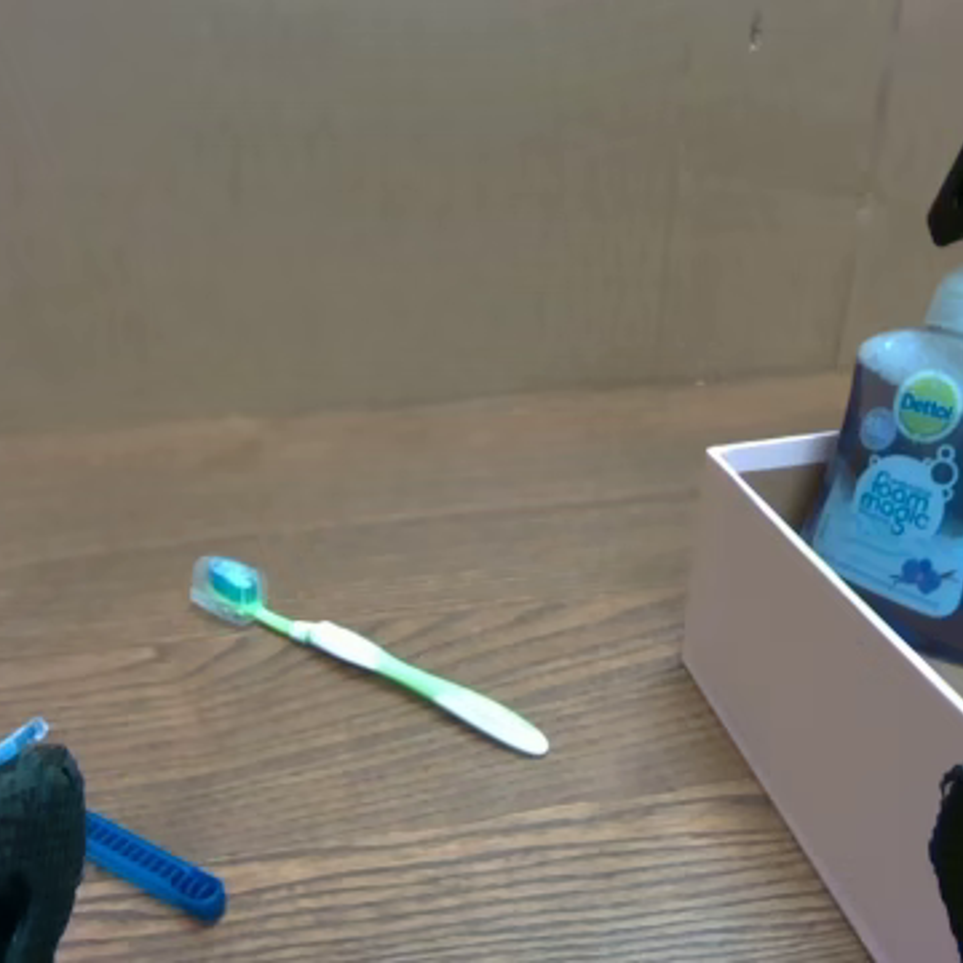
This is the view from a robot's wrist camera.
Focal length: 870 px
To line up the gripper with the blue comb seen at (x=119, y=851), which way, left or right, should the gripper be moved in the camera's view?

left

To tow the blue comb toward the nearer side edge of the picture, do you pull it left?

yes

